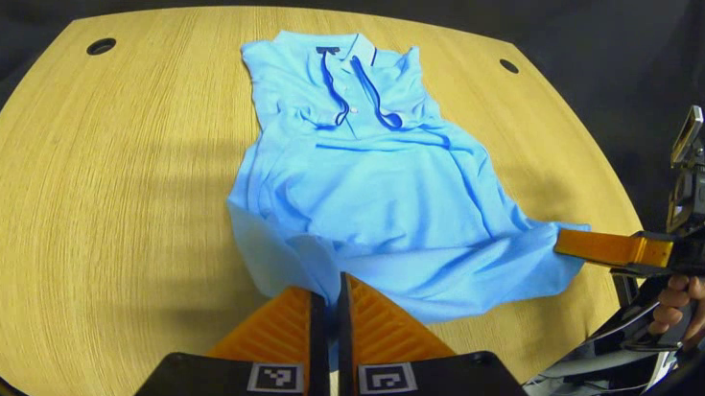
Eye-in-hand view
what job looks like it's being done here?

folding or spreading out a shirt

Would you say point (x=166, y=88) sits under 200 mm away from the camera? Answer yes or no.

No.

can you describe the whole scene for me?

a light blue collared shirt is laid out on a light wood-look table with rounded edges. two grippers with orange fingers are at its lower end, one at the bottom of the view and one at the right with a hand holding it. the area around the table is mostly dark.

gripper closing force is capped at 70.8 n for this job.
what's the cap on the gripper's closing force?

the closing force is capped at 70.8 n.

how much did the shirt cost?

i can't tell what the shirt cost from a photo.

